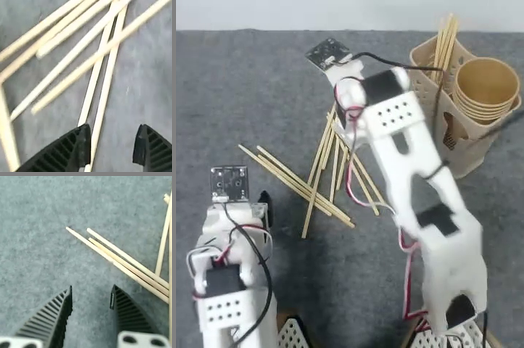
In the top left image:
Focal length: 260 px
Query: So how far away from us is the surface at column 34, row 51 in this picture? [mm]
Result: approx. 206 millimetres
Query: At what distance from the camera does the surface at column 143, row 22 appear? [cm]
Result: approx. 19.9 centimetres
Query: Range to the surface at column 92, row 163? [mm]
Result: approx. 220 millimetres
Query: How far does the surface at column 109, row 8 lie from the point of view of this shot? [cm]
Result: approx. 19.8 centimetres
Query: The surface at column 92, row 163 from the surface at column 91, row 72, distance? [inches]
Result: approx. 3.0 inches
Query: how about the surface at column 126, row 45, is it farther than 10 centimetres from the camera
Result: yes
